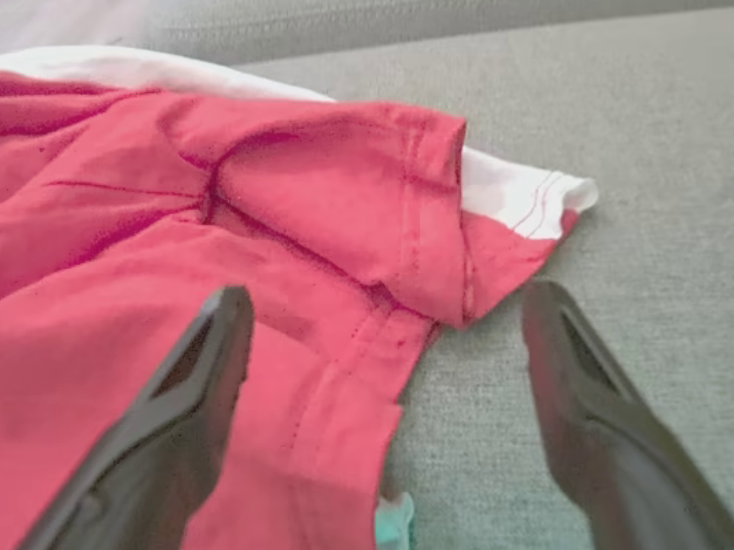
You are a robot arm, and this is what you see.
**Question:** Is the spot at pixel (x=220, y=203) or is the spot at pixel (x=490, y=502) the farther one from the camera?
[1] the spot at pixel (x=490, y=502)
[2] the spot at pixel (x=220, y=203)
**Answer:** 2

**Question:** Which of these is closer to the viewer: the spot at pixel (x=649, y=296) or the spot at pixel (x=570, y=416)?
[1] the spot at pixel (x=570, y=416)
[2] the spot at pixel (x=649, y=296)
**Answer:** 1

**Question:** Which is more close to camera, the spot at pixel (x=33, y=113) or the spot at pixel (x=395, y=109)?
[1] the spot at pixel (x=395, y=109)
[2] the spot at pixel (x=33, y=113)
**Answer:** 1

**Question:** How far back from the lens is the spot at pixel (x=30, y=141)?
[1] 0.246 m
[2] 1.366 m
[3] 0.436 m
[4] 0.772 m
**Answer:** 1

